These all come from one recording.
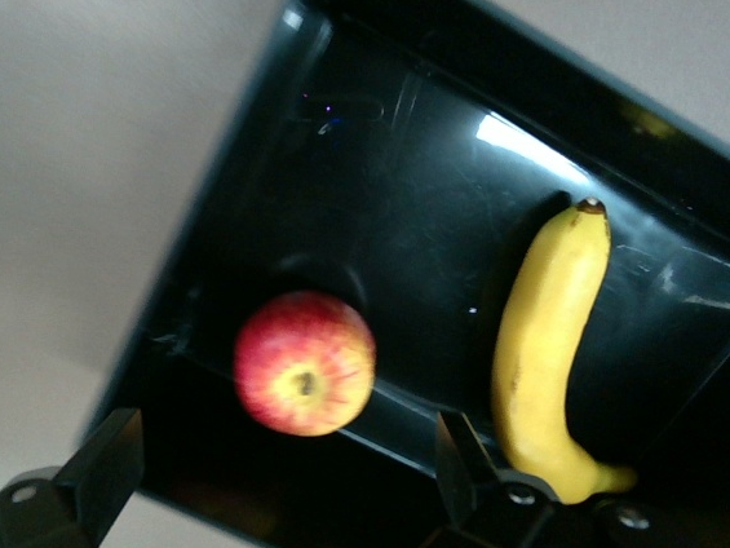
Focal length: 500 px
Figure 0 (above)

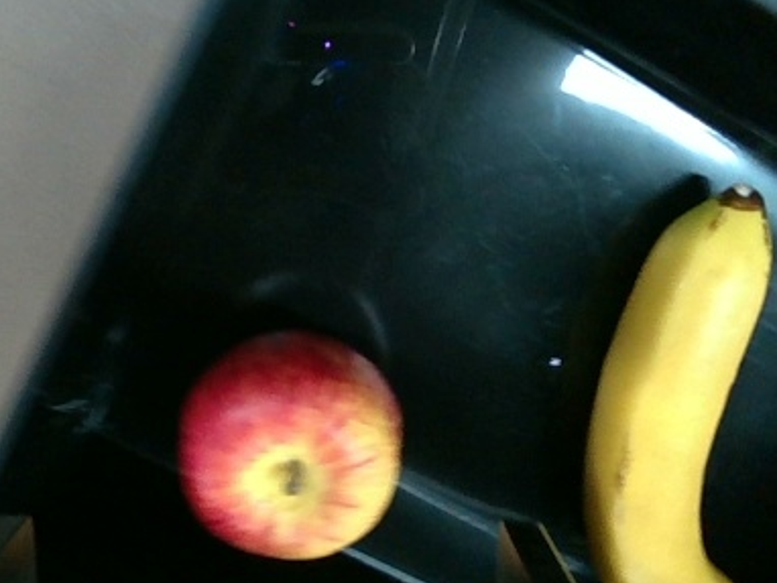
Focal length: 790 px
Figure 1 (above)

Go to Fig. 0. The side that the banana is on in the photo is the right.
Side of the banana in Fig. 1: right.
